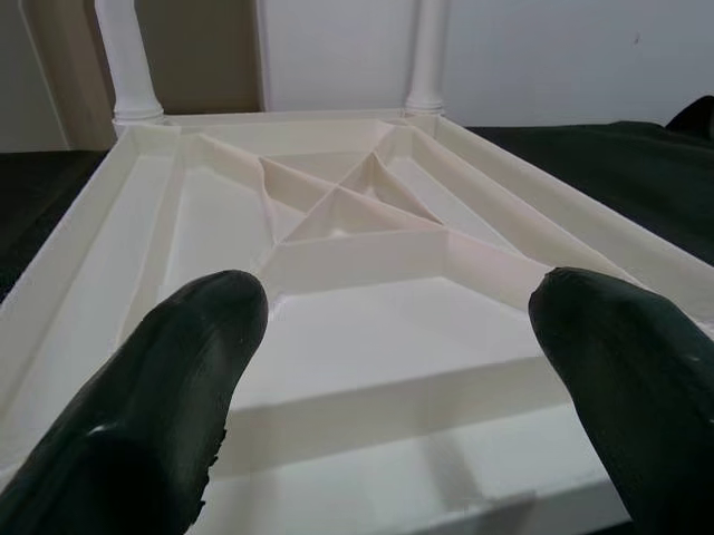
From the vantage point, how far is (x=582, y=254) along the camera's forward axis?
23.3cm

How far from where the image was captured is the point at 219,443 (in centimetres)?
8.0

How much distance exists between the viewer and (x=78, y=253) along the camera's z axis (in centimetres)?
20.4

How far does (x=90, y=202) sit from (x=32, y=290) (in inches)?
3.65

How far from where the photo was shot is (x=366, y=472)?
134mm

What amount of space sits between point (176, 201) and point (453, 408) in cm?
23.4

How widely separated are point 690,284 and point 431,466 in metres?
0.151

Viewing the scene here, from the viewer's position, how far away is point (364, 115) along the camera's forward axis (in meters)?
0.466

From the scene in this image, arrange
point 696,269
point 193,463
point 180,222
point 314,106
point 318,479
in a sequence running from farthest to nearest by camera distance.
1. point 314,106
2. point 180,222
3. point 696,269
4. point 318,479
5. point 193,463

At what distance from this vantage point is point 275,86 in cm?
48.2

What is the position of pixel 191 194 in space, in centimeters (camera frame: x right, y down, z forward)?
(-12.2, -5.1, 31.4)

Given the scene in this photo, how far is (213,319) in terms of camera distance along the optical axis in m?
0.076

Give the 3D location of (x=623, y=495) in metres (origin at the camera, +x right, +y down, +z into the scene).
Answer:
(0.041, 0.036, 0.071)

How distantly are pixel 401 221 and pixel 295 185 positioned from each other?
0.278ft

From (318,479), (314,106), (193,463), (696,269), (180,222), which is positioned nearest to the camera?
(193,463)

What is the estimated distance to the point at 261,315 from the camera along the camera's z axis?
0.100 m

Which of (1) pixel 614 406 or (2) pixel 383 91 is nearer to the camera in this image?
(1) pixel 614 406

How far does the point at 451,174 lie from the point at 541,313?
278 millimetres

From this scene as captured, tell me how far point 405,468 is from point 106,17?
1.298 feet

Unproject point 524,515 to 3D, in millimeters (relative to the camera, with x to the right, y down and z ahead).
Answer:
(40, 62, 113)

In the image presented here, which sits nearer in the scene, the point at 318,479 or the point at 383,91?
the point at 318,479

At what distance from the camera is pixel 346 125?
422 mm

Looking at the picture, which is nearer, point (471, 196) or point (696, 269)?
point (696, 269)
